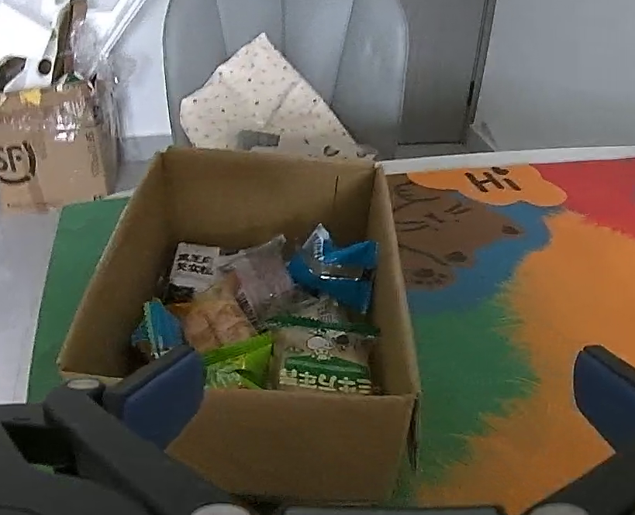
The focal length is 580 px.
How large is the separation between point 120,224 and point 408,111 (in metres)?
2.038

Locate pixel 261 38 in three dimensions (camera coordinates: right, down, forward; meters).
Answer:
(-0.114, -0.414, 1.043)

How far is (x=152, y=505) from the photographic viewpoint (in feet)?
0.219

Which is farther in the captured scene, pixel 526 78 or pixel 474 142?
pixel 474 142

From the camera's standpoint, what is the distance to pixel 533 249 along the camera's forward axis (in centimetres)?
49.4

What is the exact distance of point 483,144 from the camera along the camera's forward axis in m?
2.163

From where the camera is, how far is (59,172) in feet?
5.593

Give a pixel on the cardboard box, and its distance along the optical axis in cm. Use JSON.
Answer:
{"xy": [273, 431], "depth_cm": 24.1}

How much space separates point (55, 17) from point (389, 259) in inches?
64.83

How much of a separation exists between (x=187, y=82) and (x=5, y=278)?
0.949 metres

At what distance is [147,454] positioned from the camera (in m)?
0.077

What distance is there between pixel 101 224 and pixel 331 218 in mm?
220

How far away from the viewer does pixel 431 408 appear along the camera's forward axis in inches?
13.84

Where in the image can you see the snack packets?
(273, 307)

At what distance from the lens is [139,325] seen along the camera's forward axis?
0.324 m

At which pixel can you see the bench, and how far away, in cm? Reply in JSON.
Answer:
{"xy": [599, 284], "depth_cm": 45.6}

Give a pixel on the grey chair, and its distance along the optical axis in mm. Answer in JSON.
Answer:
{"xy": [288, 36], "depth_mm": 1095}

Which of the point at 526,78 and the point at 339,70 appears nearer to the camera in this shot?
the point at 339,70

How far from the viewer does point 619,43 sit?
1.345m

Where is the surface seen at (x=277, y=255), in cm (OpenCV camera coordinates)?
(-2.5, -0.1, 36.6)

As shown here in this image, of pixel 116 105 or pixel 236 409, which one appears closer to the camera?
pixel 236 409
